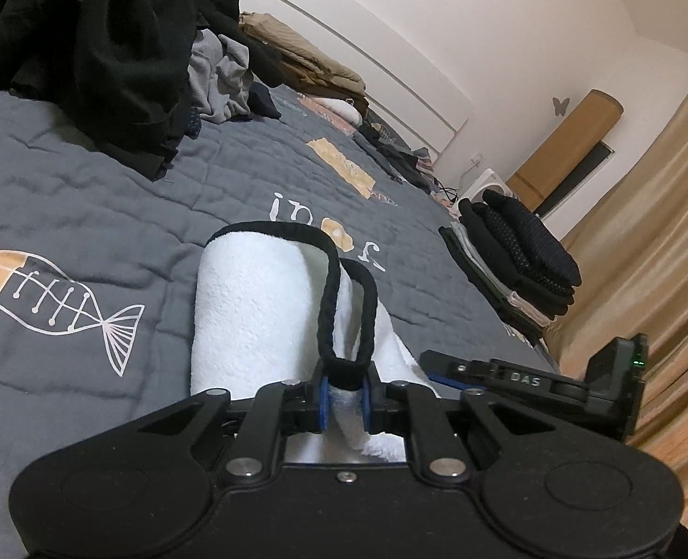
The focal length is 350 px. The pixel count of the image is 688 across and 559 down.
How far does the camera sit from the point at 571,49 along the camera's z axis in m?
1.44

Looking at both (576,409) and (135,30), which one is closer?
(576,409)

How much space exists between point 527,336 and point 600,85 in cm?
201.9

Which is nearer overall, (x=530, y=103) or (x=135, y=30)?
(x=135, y=30)

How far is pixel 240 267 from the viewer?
0.20 metres

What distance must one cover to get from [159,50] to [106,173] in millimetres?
153

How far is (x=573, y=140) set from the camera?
1.61 metres

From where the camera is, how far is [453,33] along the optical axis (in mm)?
1386

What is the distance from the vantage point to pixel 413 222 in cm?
84.2

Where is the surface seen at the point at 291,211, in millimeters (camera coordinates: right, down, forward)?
(-67, -88, 441)

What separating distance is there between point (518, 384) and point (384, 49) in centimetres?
166.6

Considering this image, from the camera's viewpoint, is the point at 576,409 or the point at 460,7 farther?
the point at 460,7

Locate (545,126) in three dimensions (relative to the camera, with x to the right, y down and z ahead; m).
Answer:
(1.293, -0.992, 1.804)

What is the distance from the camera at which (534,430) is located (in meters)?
0.07

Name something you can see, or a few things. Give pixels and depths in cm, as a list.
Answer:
- white black-trimmed garment [245, 302]: 18.0 cm

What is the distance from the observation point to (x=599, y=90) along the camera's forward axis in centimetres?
150.2

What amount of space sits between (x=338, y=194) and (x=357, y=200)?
0.231ft

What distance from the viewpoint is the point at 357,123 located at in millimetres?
1336
